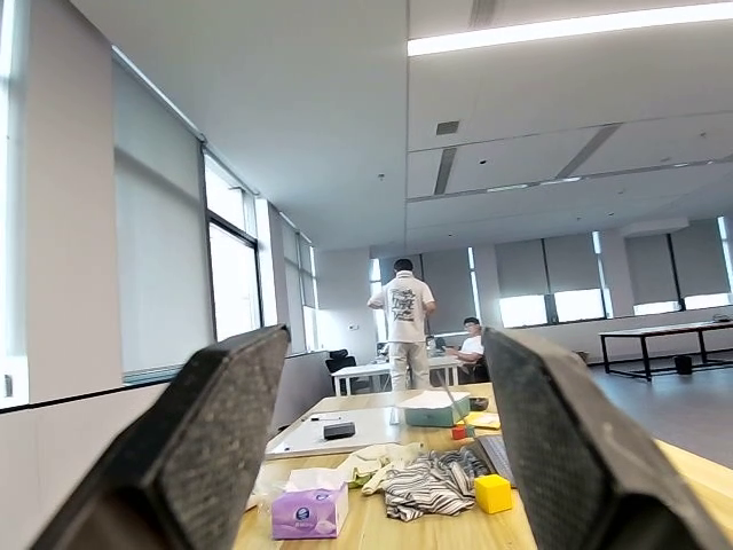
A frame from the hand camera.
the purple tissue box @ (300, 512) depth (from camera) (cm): 54.7
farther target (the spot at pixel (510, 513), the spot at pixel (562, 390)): spot at pixel (510, 513)
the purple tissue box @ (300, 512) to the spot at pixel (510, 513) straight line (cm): 32.4
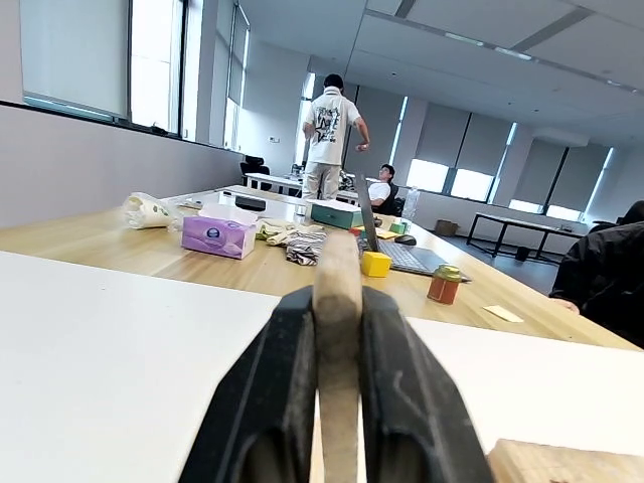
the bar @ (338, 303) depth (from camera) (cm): 7.7
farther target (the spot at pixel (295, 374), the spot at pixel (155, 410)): spot at pixel (155, 410)
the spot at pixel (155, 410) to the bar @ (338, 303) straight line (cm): 21.5
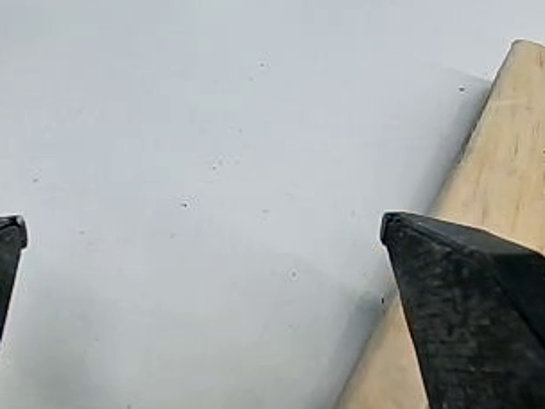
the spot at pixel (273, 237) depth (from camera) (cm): 15.1
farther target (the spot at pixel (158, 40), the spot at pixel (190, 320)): spot at pixel (158, 40)
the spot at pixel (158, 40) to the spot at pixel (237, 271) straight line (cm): 10.4
